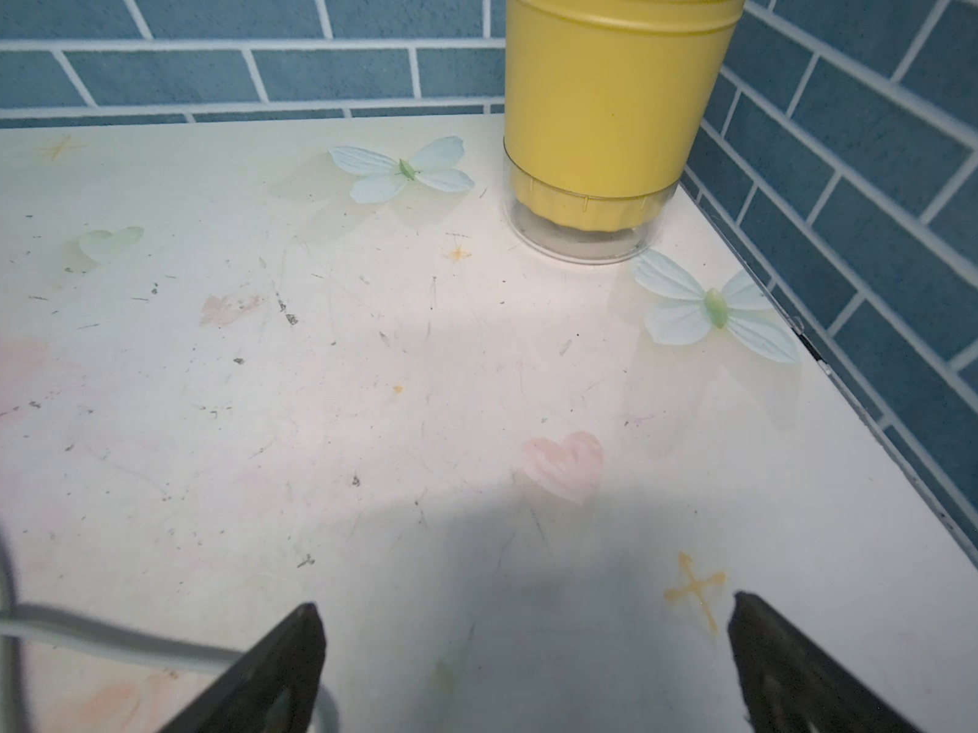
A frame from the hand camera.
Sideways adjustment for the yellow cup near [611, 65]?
right: 3.9cm

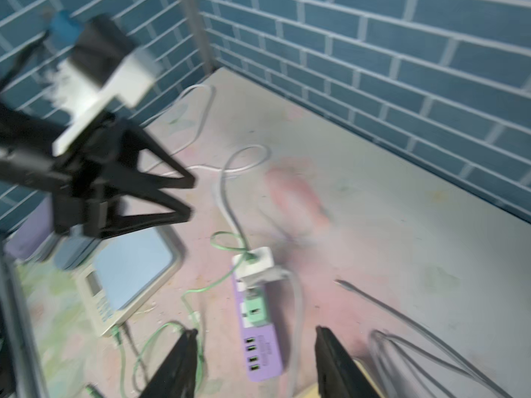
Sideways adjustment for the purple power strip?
right: 1.9cm

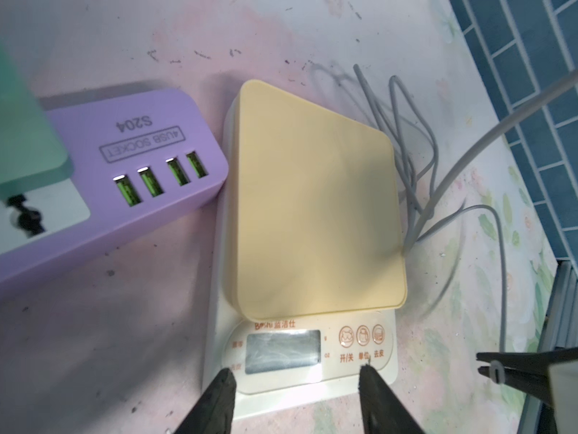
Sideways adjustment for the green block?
left: 9.1cm

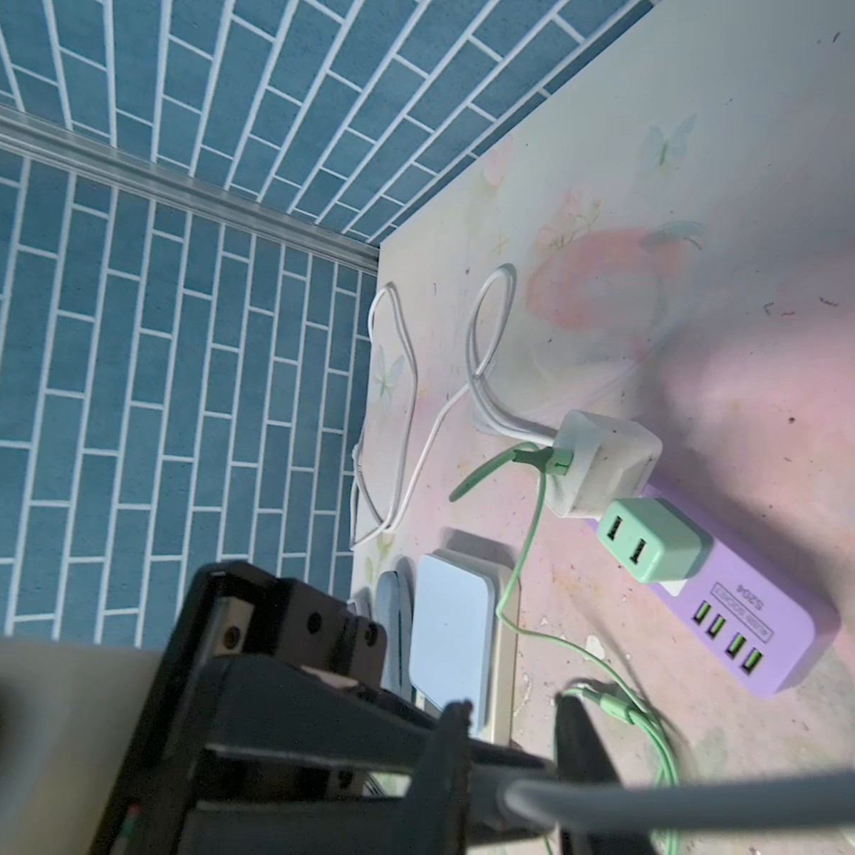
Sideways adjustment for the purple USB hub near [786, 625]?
right: 13.4cm

